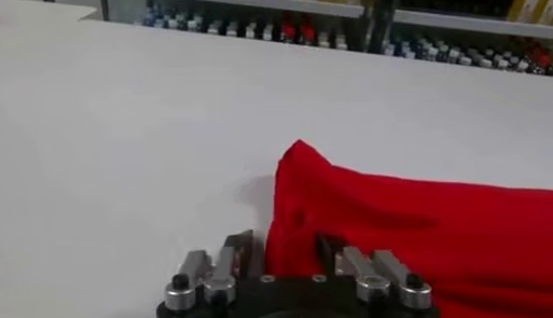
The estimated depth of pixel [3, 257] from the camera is 217 millimeters.
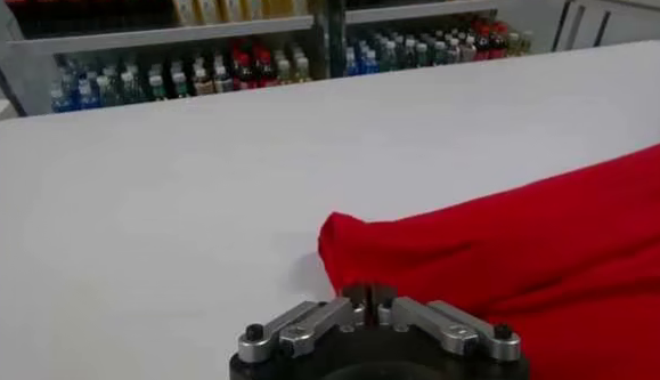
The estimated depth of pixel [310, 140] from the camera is 466 millimeters.
